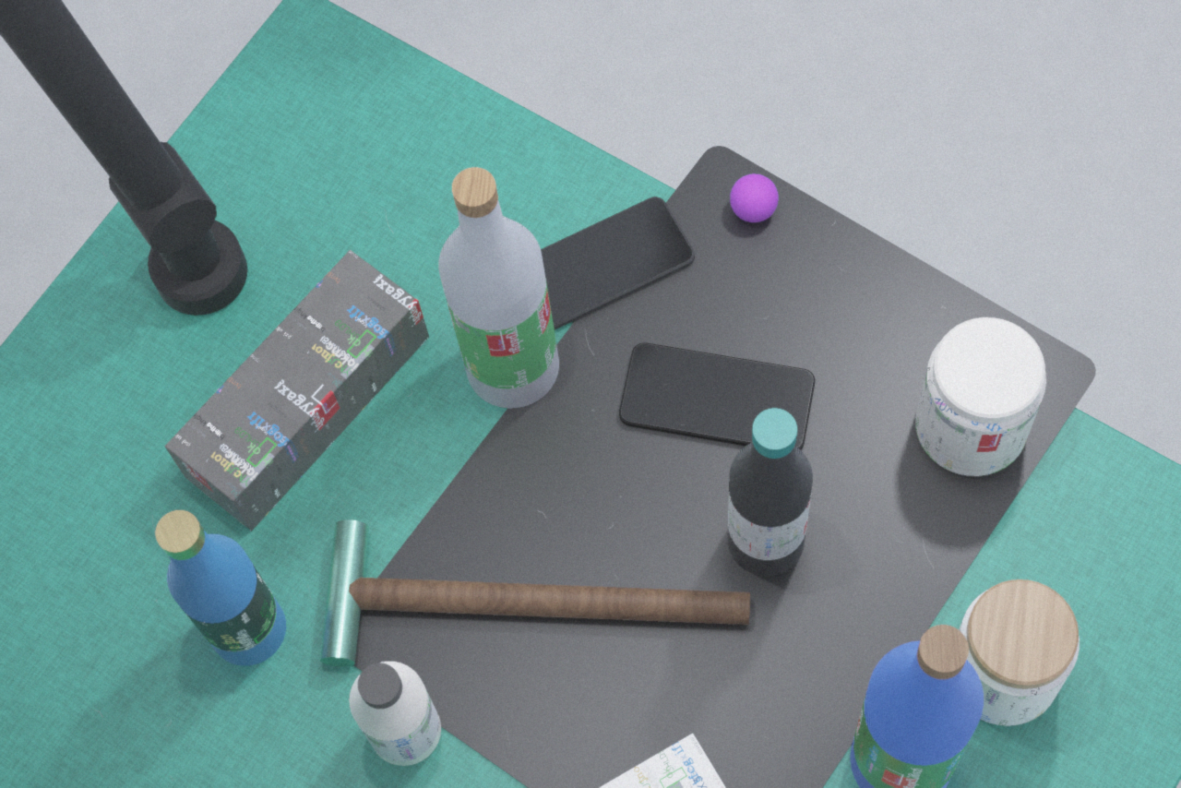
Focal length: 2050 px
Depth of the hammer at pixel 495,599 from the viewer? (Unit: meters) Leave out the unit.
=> 1.57
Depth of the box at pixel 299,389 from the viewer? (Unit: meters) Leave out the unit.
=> 1.60
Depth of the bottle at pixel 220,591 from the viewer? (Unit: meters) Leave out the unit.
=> 1.45
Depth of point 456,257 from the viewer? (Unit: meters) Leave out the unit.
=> 1.47
